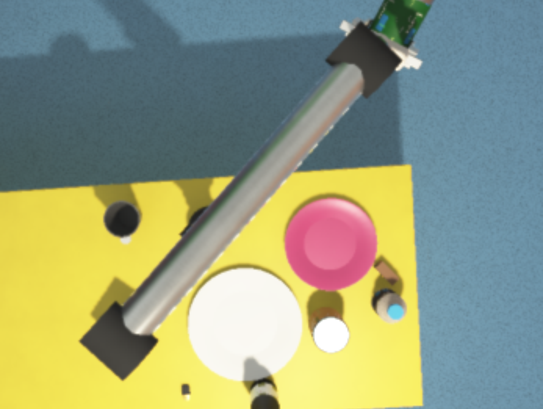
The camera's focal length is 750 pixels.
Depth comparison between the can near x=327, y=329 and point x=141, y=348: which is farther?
The can near x=327, y=329.
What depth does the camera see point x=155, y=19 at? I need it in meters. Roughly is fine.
2.2 meters.
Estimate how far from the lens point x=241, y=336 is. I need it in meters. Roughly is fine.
1.6 meters.
